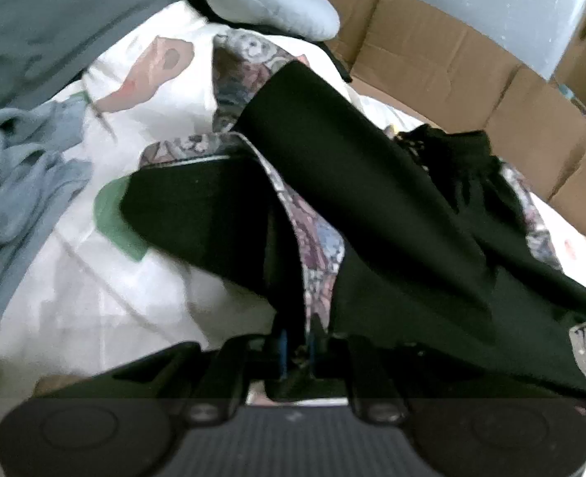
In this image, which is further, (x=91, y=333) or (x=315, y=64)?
(x=315, y=64)

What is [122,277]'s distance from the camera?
0.623ft

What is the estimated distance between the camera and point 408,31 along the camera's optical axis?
47.2cm

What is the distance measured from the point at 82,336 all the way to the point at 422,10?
70.0 cm

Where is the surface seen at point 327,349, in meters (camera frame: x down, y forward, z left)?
(0.037, 0.095, -0.011)

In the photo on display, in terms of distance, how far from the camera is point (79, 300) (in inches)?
6.80

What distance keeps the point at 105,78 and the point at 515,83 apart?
0.734m

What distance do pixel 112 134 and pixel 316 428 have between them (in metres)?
0.314

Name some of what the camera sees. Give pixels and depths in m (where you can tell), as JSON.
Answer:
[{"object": "black garment", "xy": [363, 190]}, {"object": "white bed sheet", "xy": [103, 289], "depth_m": 0.182}]

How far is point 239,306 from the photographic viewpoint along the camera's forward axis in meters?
0.190

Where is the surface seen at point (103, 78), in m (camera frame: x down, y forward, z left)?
(-0.219, 0.311, 0.259)

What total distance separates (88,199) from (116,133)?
3.47 inches

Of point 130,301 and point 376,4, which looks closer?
point 130,301

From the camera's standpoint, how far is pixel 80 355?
15.2cm

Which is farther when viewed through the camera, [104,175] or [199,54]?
[199,54]

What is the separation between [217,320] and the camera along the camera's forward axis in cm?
18.7

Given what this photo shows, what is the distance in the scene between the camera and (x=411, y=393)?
6.6 cm

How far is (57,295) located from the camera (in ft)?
0.552
